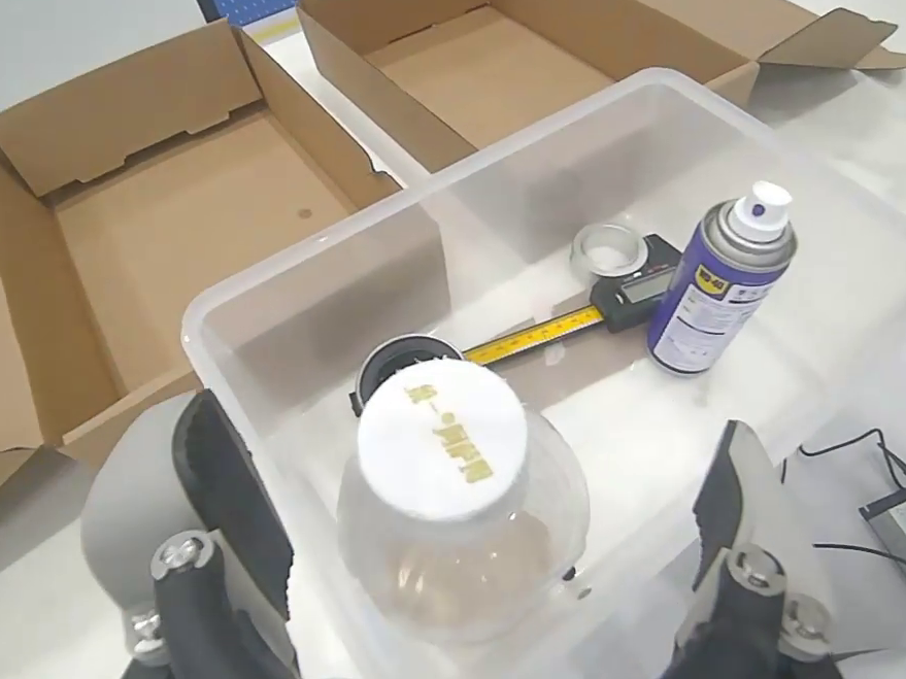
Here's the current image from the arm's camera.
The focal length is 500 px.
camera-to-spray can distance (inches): 8
